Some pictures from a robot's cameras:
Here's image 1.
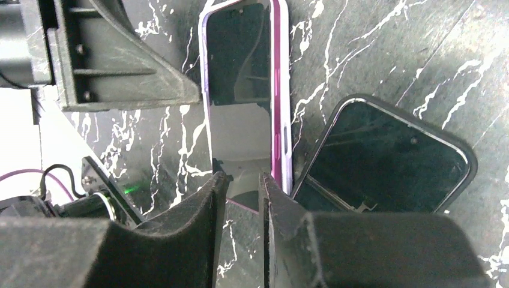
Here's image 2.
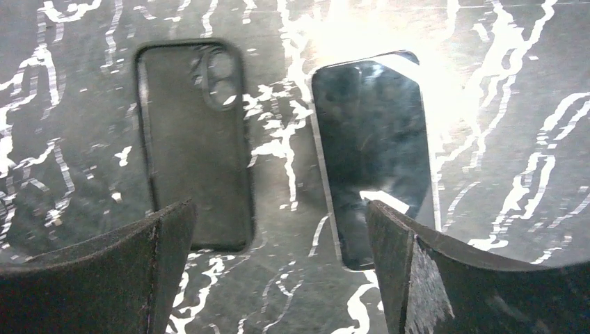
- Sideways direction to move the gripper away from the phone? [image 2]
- Right
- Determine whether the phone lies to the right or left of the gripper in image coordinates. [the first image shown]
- Right
